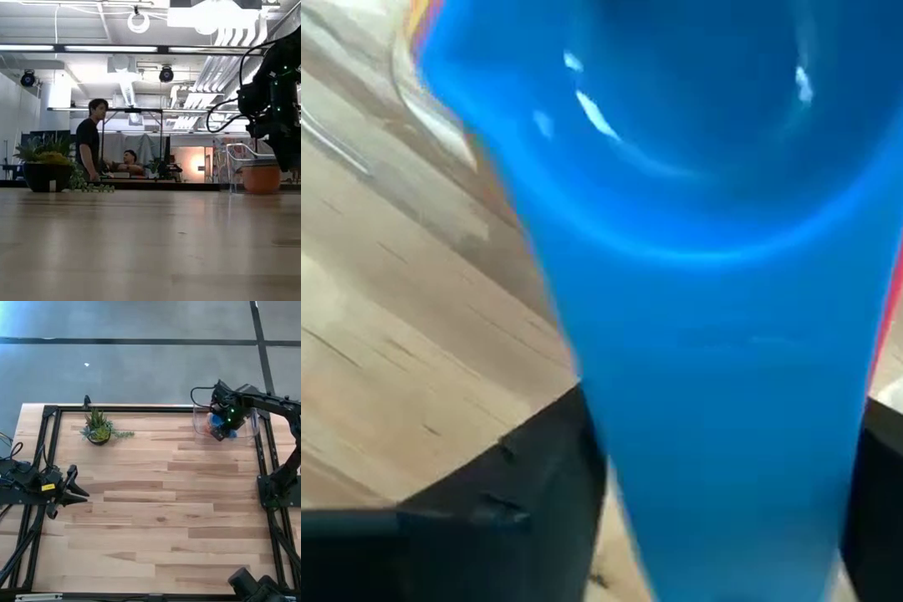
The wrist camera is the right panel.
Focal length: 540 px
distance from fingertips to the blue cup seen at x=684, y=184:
4.9 cm
